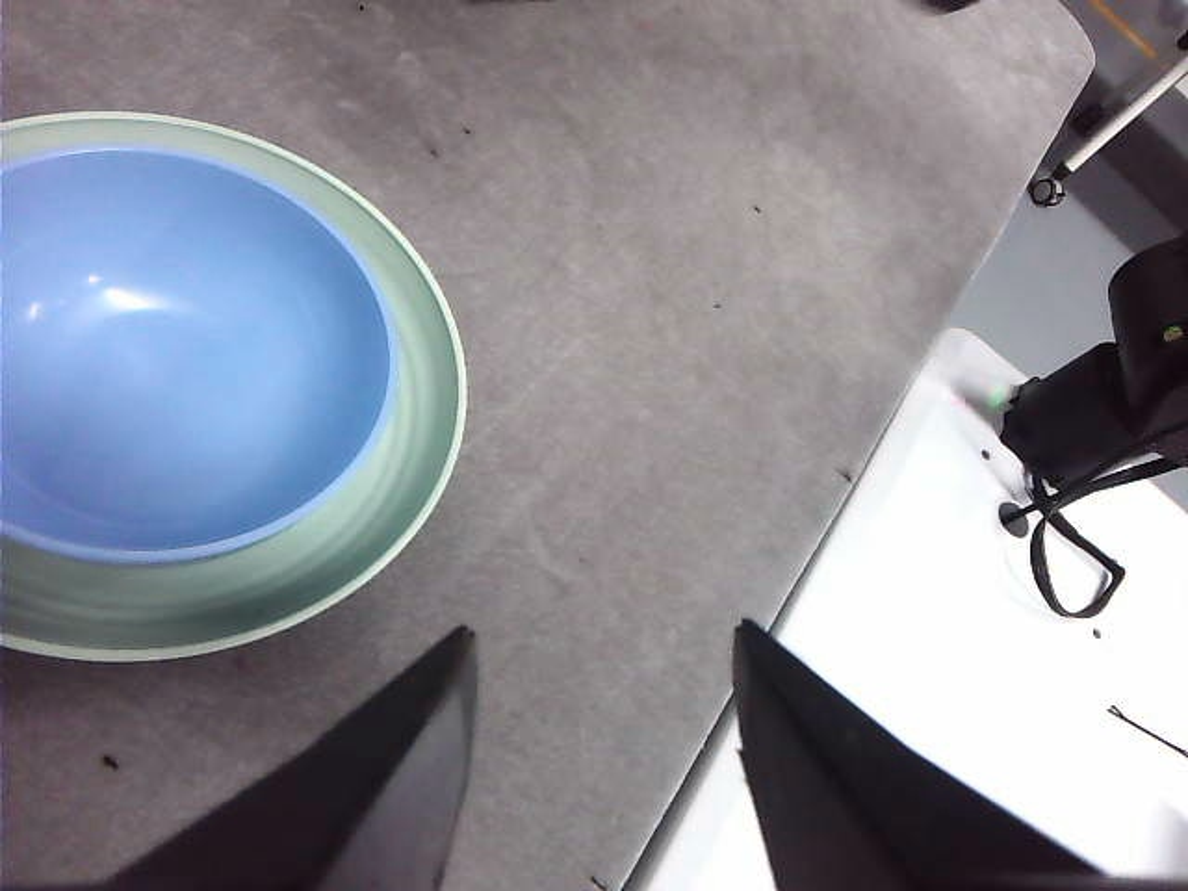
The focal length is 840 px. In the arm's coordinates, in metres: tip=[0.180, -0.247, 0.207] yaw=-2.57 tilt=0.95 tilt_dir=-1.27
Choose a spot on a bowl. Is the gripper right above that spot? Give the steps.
Bowl: at (167, 353)
Going straight down, the gripper lands at: (407, 820)
Offset right in the image ≈ -0.105 m
Offset up in the image ≈ 0.145 m
Image right, in the arm's axes = (cos(yaw), sin(yaw)) = (cos(-2.57), sin(-2.57)) = (-0.841, -0.541)
Image up, in the arm's axes = (-sin(yaw), cos(yaw)) = (0.541, -0.841)
Move = offset right × image right + offset up × image up = -0.105 × (-0.841, -0.541) + 0.145 × (0.541, -0.841) = (0.167, -0.065) m
Goal = tip + move = (0.180, -0.247) + (0.167, -0.065) = (0.347, -0.312) m
Distance to move = √(0.167² + (-0.065)²) = 0.179 m
Lined up (within 0.02 m)? 0.179 ≥ 0.02, so no
